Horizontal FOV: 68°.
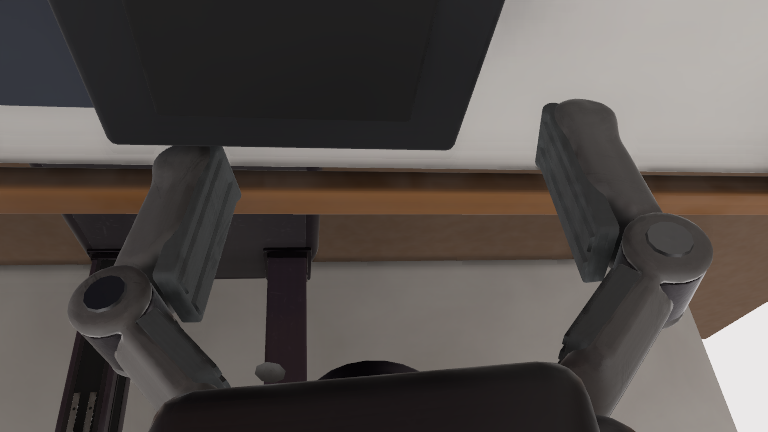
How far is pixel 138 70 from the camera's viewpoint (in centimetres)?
9.1

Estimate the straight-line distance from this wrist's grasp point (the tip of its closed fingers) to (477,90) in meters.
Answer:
0.113

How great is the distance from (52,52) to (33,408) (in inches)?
66.93

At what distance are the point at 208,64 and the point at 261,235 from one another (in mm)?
1098

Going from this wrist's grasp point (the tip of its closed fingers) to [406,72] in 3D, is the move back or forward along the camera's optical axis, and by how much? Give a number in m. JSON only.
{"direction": "back", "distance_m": 0.027}

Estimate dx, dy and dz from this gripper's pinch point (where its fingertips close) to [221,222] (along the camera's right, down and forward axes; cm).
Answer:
(-3.1, 1.5, -0.7)

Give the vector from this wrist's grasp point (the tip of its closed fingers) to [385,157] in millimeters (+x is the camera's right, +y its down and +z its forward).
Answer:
(2, -12, 132)

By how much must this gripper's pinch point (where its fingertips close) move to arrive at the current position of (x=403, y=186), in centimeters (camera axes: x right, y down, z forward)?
(1.0, 0.0, 13.6)

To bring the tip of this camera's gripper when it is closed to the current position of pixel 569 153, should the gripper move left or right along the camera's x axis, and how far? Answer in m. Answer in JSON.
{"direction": "right", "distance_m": 0.034}

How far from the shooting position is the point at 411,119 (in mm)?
105

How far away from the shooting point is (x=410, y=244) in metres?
1.797

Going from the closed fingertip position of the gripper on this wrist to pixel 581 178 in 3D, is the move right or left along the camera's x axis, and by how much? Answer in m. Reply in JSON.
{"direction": "right", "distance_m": 0.035}

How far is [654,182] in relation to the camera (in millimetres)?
275

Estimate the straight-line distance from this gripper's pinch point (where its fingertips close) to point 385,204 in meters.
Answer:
0.142

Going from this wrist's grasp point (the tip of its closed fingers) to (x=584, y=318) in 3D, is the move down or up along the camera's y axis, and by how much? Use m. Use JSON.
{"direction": "down", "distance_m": 0.028}

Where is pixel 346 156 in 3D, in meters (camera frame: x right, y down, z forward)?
(-0.016, -0.026, 0.249)

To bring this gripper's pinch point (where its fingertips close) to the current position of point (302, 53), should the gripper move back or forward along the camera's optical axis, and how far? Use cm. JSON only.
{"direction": "back", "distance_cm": 3.2}

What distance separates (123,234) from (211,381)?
114.4 cm

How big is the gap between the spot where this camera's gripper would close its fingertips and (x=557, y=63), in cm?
12.1

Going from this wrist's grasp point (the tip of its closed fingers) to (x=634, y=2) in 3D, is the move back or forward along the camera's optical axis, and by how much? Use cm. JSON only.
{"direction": "forward", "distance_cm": 7.2}
